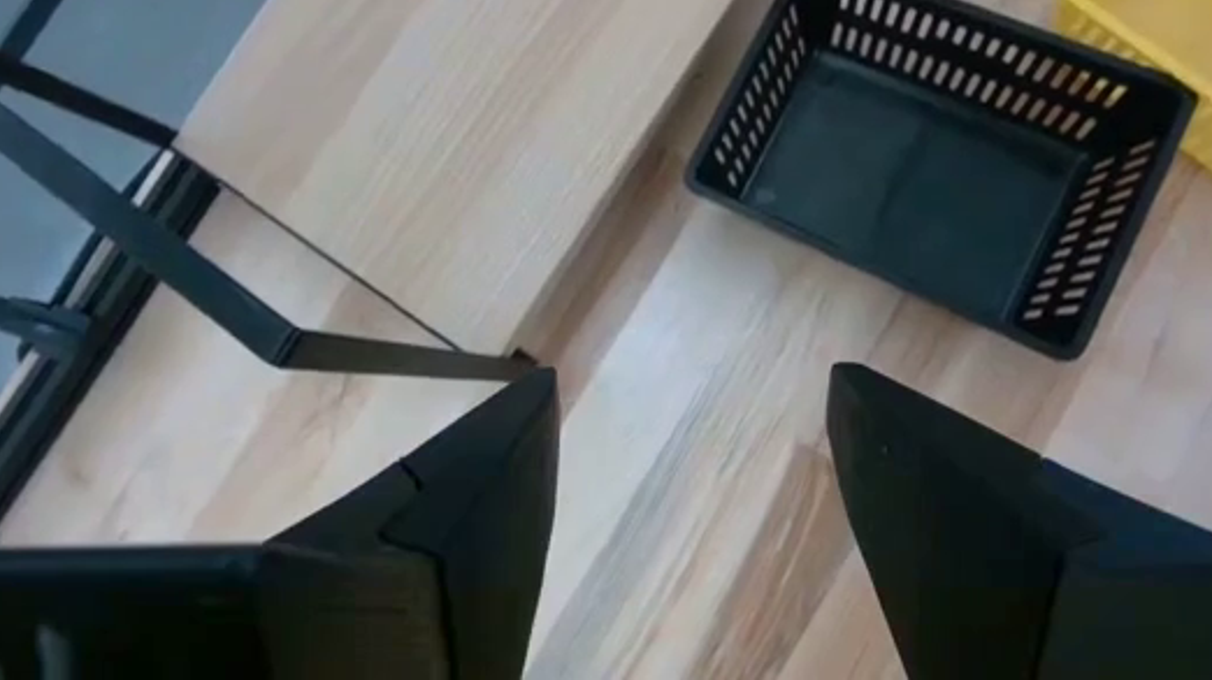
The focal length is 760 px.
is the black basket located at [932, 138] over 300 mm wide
Nope
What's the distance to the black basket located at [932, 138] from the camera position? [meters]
The distance between the lens and the black basket located at [932, 138] is 0.335 m.
